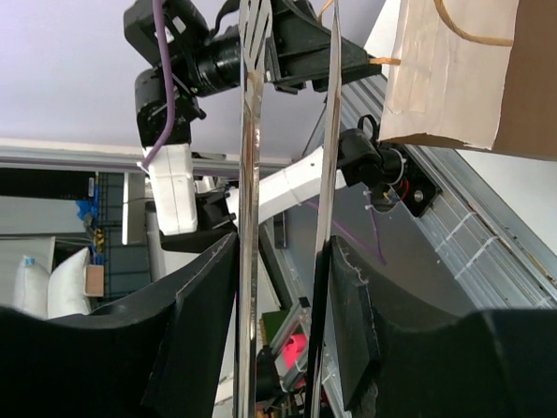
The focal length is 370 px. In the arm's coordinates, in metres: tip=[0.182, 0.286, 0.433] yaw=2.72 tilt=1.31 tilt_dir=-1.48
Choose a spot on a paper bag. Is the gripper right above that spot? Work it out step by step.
Paper bag: at (525, 98)
Going straight down, the gripper lands at: (284, 239)
Offset right in the image ≈ 0.003 m
Offset up in the image ≈ 0.093 m
Image right, in the arm's axes = (cos(yaw), sin(yaw)) = (cos(2.72), sin(2.72)) = (-0.912, 0.409)
Image up, in the arm's axes = (-sin(yaw), cos(yaw)) = (-0.409, -0.912)
Move = offset right · image right + offset up · image up = 0.003 · (-0.912, 0.409) + 0.093 · (-0.409, -0.912) = (-0.041, -0.084) m
Target = tip + move = (0.182, 0.286) + (-0.041, -0.084) = (0.141, 0.202) m
Distance to move = √((-0.041)² + (-0.084)²) = 0.093 m
Lined up (within 0.02 m)? 0.093 ≥ 0.02, so no
